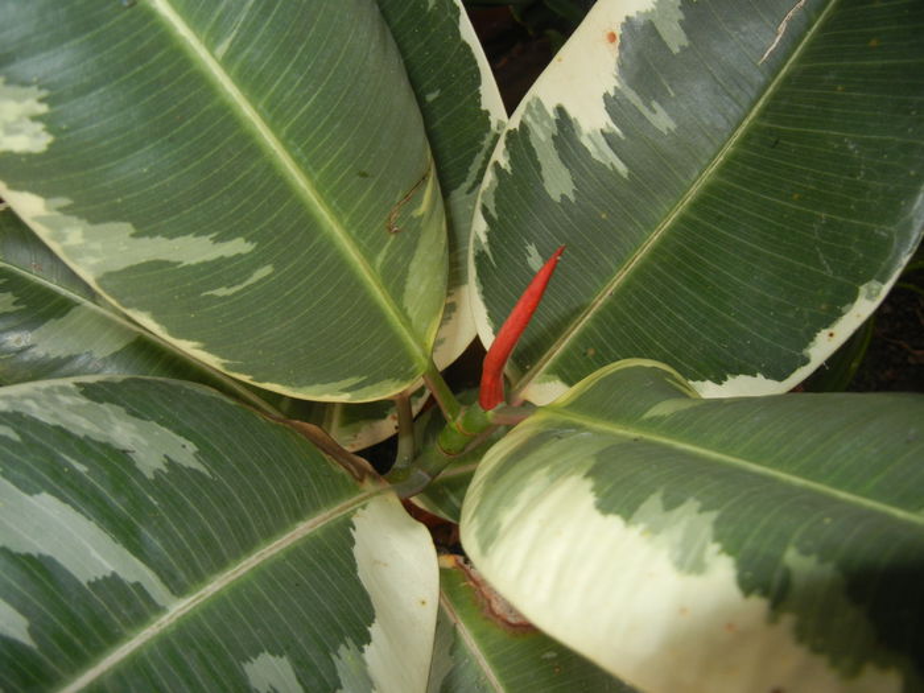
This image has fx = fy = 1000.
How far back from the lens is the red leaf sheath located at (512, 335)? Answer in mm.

Measured from the camera, the red leaf sheath located at (512, 335) is 343 millimetres away.

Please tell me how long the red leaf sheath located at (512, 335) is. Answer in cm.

The physical length of the red leaf sheath located at (512, 335) comes to roughly 6.2 centimetres.

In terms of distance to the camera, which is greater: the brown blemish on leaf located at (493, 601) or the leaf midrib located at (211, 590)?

Of the brown blemish on leaf located at (493, 601) and the leaf midrib located at (211, 590), the one with the larger depth is the brown blemish on leaf.

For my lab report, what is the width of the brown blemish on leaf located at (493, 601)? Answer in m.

For the brown blemish on leaf located at (493, 601), the width is 0.011 metres.

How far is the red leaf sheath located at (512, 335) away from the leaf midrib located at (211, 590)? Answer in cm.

The distance separating the red leaf sheath located at (512, 335) and the leaf midrib located at (211, 590) is roughly 13.1 centimetres.

